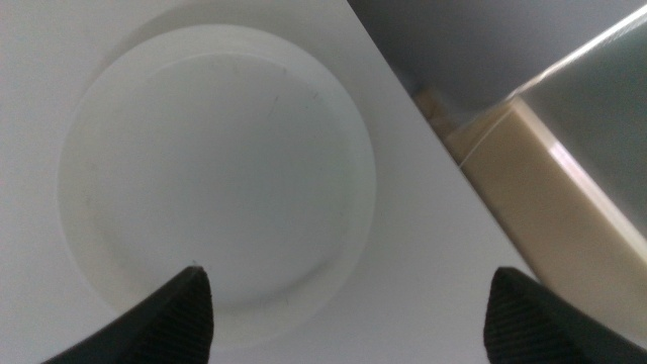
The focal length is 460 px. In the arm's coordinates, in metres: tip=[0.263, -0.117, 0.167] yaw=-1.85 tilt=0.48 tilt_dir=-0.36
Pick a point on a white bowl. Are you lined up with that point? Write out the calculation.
White bowl: at (218, 177)
Where the gripper would land: (324, 270)
Offset right in the picture ≈ -0.063 m
Offset up in the picture ≈ 0.055 m
Picture right, in the arm's axes = (cos(yaw), sin(yaw)) = (cos(-1.85), sin(-1.85)) = (-0.276, -0.961)
Picture up, in the arm's axes = (-sin(yaw), cos(yaw)) = (0.961, -0.276)
Move = offset right × picture right + offset up × picture up = -0.063 × (-0.276, -0.961) + 0.055 × (0.961, -0.276) = (0.070, 0.045) m
Target = tip + move = (0.263, -0.117) + (0.070, 0.045) = (0.333, -0.072) m
Distance to move = √(0.070² + 0.045²) = 0.083 m
Lined up (within 0.02 m)? 0.083 ≥ 0.02, so no
